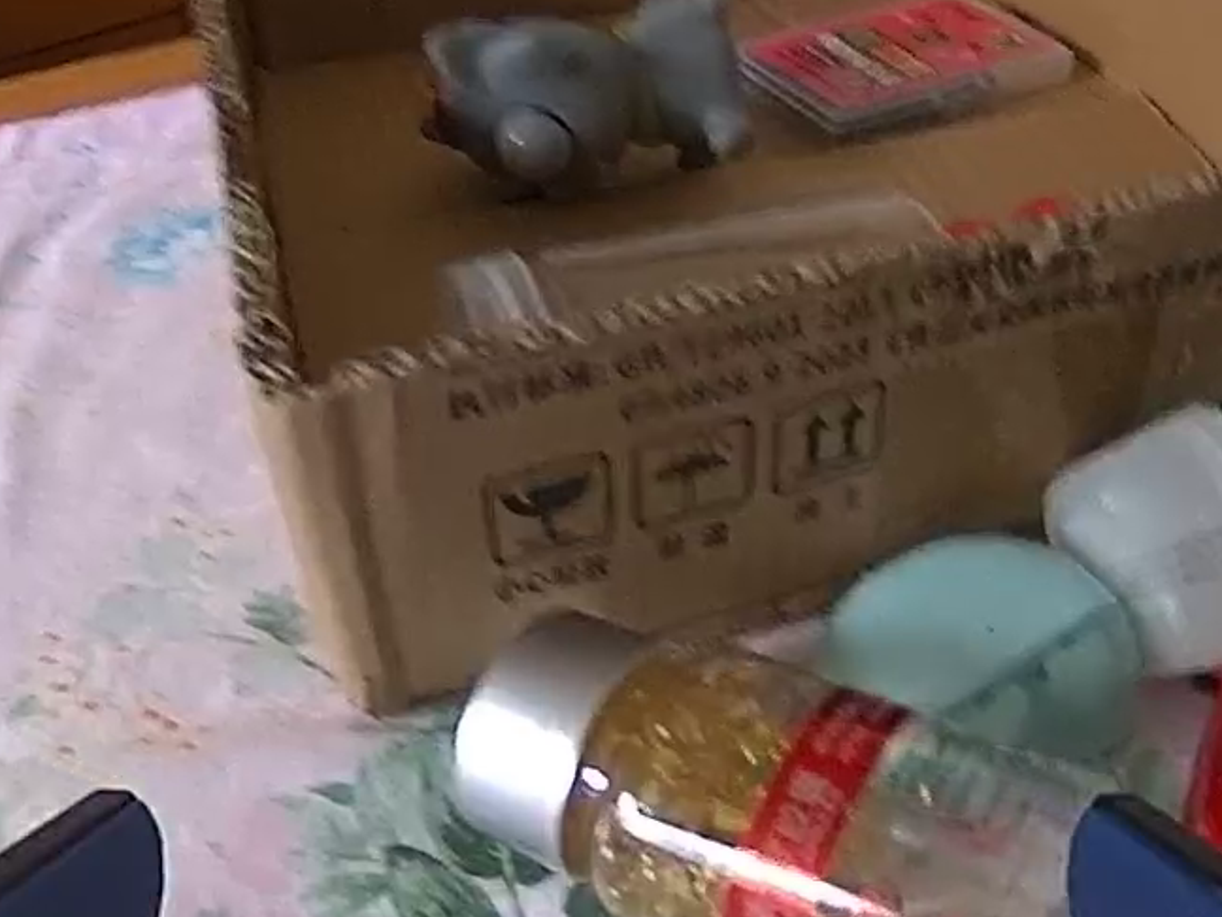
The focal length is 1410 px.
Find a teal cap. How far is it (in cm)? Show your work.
Position in the image: (983, 633)
Edge pixels: (847, 589), (1144, 684)
Apparent size = √((1144 − 847)² + (684 − 589)²) = 312 px
Actual size ≈ 5.6 cm
Depth = focal length × actual size / apparent size = 1410 × 5.6 / 312 = 25.3 cm
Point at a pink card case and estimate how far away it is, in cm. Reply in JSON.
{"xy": [908, 57], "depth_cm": 38.0}
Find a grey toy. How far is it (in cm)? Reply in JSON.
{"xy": [587, 85], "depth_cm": 31.1}
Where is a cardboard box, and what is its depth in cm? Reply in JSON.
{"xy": [728, 434], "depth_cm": 22.5}
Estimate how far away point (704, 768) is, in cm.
19.1
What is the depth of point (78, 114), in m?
0.419
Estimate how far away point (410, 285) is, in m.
0.323
